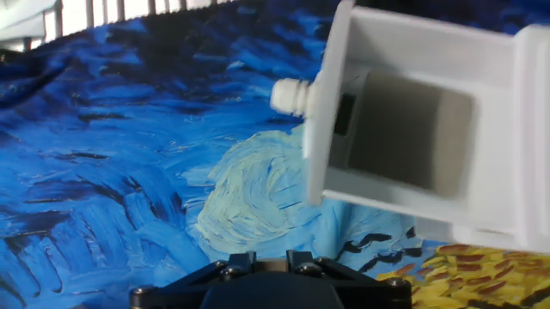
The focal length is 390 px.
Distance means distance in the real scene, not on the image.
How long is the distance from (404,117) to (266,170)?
173mm

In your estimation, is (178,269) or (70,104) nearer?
(178,269)

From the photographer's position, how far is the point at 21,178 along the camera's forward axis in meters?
0.449

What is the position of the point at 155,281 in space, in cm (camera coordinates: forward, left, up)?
(43.4, 13.5, -14.6)

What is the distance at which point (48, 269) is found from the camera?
432 mm

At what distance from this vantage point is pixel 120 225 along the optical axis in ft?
1.457

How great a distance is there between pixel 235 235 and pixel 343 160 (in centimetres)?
16.7

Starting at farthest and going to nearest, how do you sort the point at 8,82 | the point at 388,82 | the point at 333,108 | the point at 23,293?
the point at 8,82 > the point at 23,293 > the point at 388,82 > the point at 333,108

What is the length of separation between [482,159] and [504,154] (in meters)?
0.022

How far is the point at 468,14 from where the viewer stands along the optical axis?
0.507 metres

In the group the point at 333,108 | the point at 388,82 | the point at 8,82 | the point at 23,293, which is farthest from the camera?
the point at 8,82

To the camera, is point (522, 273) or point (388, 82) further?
point (522, 273)

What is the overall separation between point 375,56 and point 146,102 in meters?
0.273

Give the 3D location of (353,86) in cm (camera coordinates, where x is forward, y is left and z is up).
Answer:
(37.0, -7.2, 6.2)

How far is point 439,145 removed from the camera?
361 millimetres

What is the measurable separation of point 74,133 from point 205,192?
0.171m

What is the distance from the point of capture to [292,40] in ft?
1.617

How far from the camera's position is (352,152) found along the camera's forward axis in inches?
14.06

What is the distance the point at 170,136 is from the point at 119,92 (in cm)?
8.4

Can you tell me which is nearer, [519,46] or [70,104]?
[519,46]

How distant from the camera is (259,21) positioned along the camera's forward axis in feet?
1.628

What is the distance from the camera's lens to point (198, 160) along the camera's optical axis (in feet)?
1.511

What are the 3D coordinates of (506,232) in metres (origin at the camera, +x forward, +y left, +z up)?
(0.287, -0.168, -0.060)
